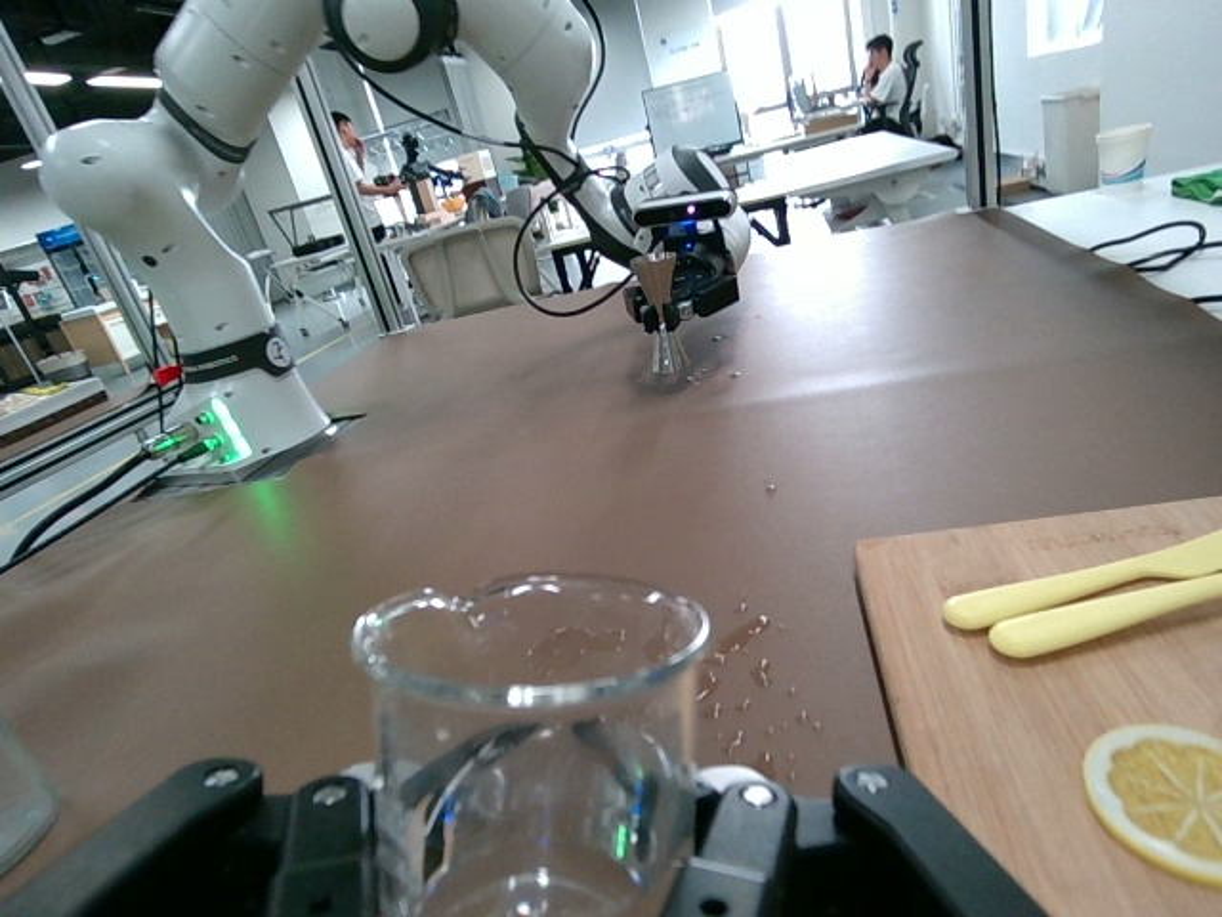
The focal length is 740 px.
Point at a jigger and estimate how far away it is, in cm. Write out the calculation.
Location: (655, 268)
Edges: (651, 253), (668, 376)
Span in the image = √((668 − 651)² + (376 − 253)²) = 124 px
Actual span ≈ 14.0 cm
Distance = focal length × actual span / span in the image = 740 × 14.0 / 124 = 83.5 cm
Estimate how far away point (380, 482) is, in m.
0.750
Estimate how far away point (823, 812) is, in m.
0.110
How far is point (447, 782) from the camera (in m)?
0.110
